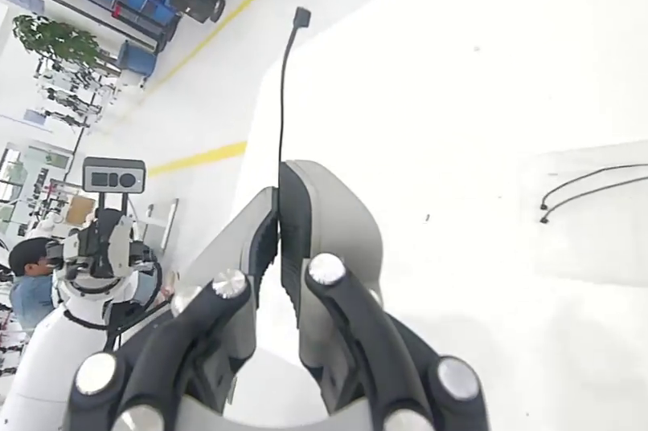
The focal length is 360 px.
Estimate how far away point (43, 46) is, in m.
5.22
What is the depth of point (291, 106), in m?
0.72
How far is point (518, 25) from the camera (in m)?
0.39
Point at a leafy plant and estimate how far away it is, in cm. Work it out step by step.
Position in the image: (51, 38)
Edge pixels: (56, 60), (66, 22)
Span in pixels = sqrt((66 - 56)^2 + (60 - 22)^2) = 39 px
Actual span ≈ 59.0 cm
Distance = focal length * actual span / span in pixels = 360 * 59.0 / 39 = 544.6 cm
